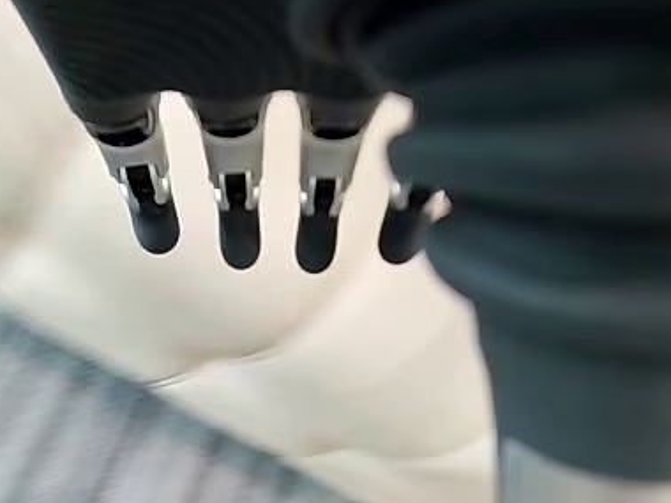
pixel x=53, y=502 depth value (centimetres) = 54.6
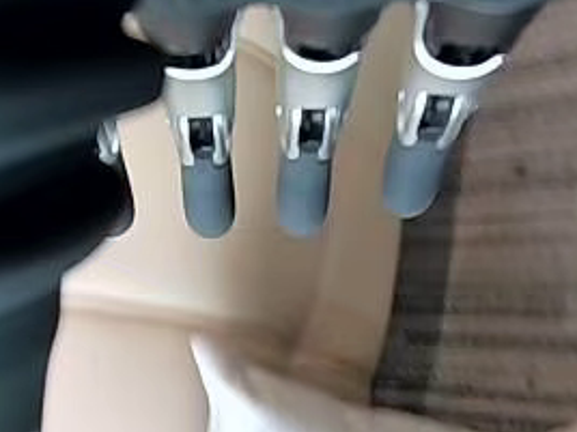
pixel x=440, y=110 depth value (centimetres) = 15.8
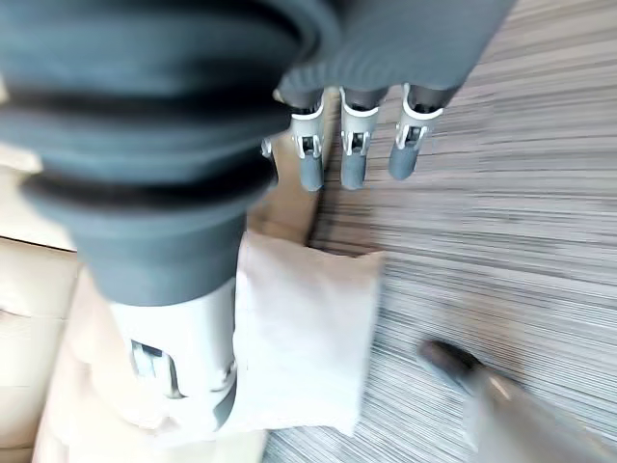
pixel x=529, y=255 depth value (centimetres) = 50.8
